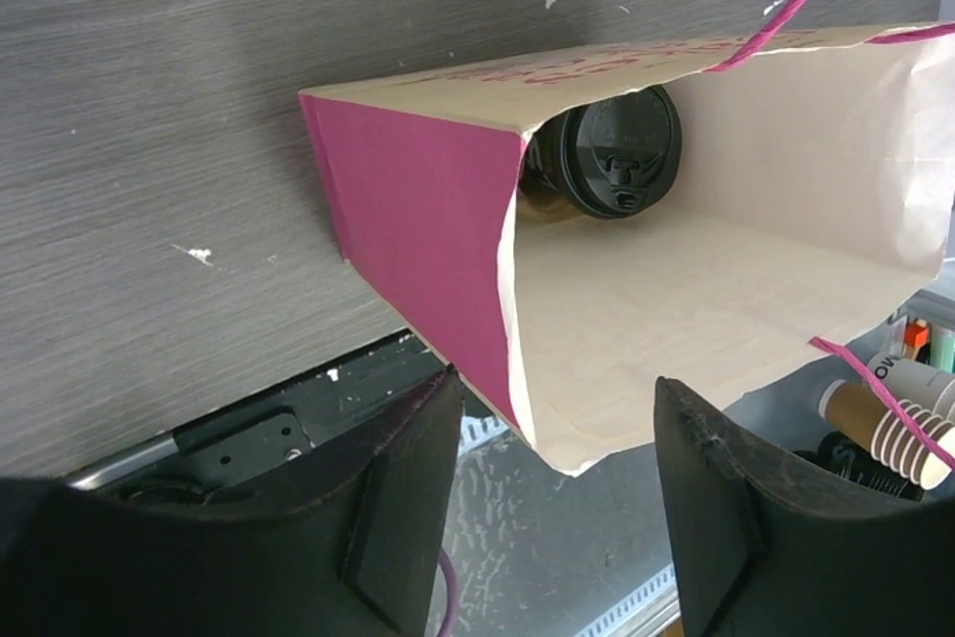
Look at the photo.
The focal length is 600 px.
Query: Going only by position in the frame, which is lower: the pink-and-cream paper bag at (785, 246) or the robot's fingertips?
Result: The robot's fingertips are lower in the frame.
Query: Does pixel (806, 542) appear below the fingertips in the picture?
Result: Yes.
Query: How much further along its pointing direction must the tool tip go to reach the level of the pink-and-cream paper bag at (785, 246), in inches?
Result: That'd be 6.1 inches.
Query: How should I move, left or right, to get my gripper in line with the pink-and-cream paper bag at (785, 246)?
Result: Confirmed: right.
